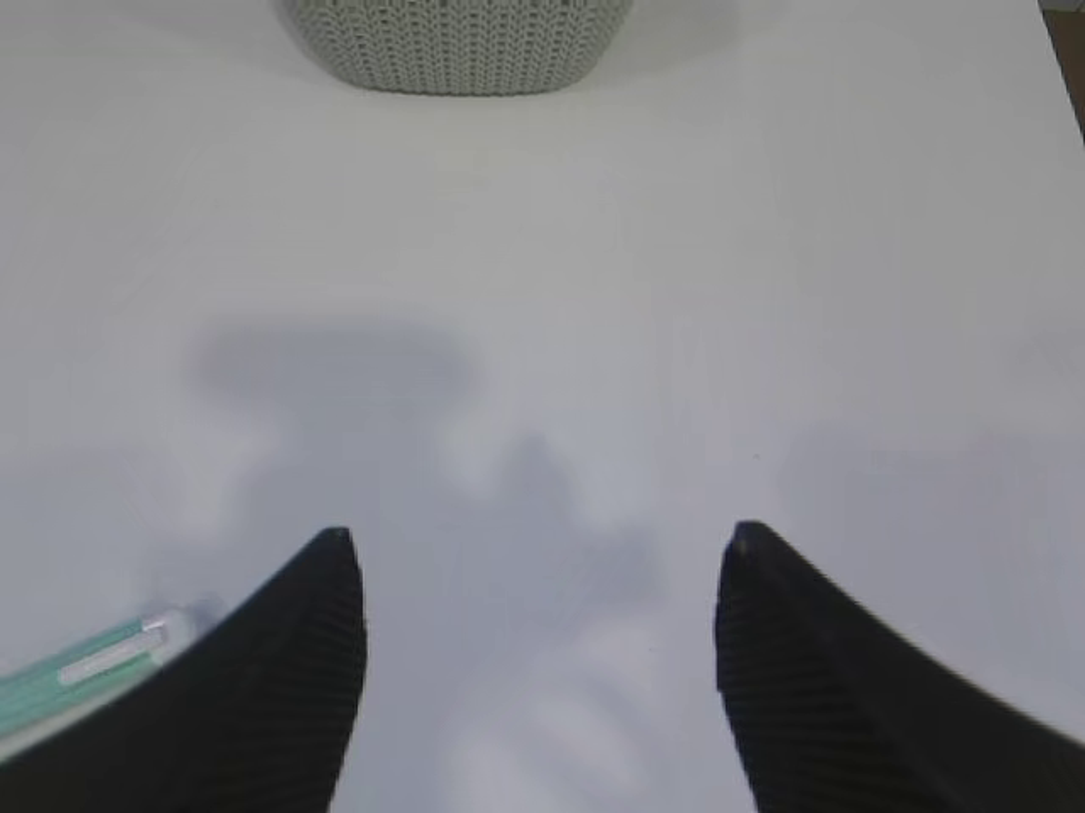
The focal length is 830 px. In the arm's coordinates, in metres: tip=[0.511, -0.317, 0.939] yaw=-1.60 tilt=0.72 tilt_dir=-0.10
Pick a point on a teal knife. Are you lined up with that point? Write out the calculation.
Teal knife: pixel (77, 678)
Where the gripper would land if lowered straight down: (496, 593)
Gap right in the picture ≈ -0.121 m
Gap up in the picture ≈ -0.023 m
Picture right, in the arm's axes = (cos(yaw), sin(yaw)) = (cos(-1.60), sin(-1.60)) = (-0.029, -1.000)
Picture up, in the arm's axes = (-sin(yaw), cos(yaw)) = (1.000, -0.029)
Move = gap right · picture right + gap up · picture up = -0.121 · (-0.029, -1.000) + (-0.023) · (1.000, -0.029) = (-0.019, 0.122) m
Goal = tip + move = (0.511, -0.317) + (-0.019, 0.122) = (0.492, -0.195) m
Distance to move = √((-0.019)² + 0.122²) = 0.123 m
Lined up (within 0.02 m)? 0.123 ≥ 0.02, so no
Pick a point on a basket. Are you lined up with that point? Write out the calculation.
Basket: pixel (450, 44)
Where the gripper would land if lowered straight down: (496, 593)
Gap right in the picture ≈ -0.019 m
Gap up in the picture ≈ 0.198 m
Picture right, in the arm's axes = (cos(yaw), sin(yaw)) = (cos(-1.60), sin(-1.60)) = (-0.029, -1.000)
Picture up, in the arm's axes = (-sin(yaw), cos(yaw)) = (1.000, -0.029)
Move = gap right · picture right + gap up · picture up = -0.019 · (-0.029, -1.000) + 0.198 · (1.000, -0.029) = (0.199, 0.013) m
Goal = tip + move = (0.511, -0.317) + (0.199, 0.013) = (0.710, -0.304) m
Distance to move = √(0.199² + 0.013²) = 0.199 m
Lined up (within 0.02 m)? 0.199 ≥ 0.02, so no
